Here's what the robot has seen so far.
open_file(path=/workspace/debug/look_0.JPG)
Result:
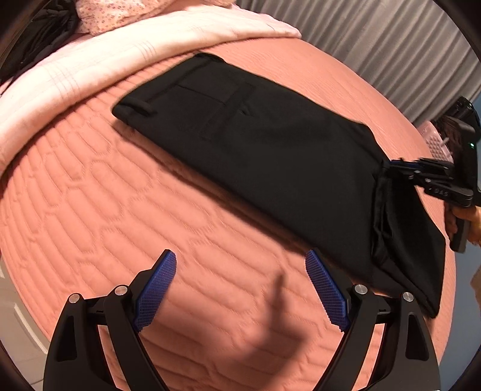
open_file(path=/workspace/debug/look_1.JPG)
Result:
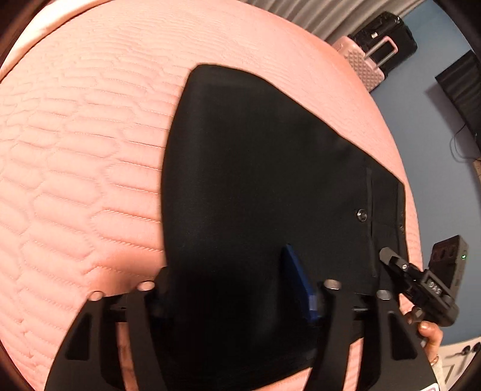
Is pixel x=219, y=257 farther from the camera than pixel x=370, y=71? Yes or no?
No
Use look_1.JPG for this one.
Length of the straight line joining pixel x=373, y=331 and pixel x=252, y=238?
3.3 inches
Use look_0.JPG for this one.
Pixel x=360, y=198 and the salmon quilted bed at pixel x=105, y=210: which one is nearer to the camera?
The salmon quilted bed at pixel x=105, y=210
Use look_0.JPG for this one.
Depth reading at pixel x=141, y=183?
5.3 inches
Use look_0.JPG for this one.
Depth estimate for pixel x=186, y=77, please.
7.1 inches
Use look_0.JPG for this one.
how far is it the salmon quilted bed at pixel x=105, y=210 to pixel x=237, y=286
4.6 inches
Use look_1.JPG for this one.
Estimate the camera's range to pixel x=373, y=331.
1.9 inches
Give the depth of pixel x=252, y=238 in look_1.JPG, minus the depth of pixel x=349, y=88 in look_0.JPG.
-14.4 inches
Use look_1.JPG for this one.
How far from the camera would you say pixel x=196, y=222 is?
3.8 inches
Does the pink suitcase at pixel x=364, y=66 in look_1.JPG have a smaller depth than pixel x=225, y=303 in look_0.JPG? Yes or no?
No
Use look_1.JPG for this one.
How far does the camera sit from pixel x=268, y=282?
4.0 inches
